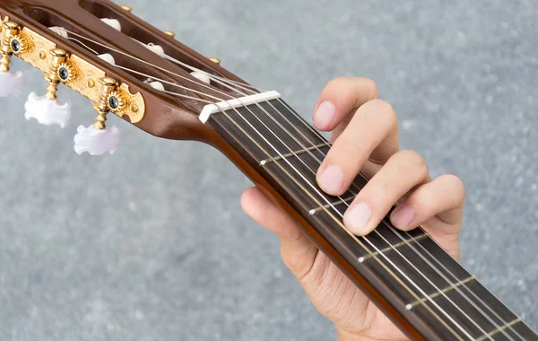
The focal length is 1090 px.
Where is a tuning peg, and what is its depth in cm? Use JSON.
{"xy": [49, 100], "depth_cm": 60.4}
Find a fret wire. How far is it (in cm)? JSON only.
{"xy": [444, 291], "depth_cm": 55.8}
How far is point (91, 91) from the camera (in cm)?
59.9
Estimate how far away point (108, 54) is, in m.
0.615
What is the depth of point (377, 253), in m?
0.562
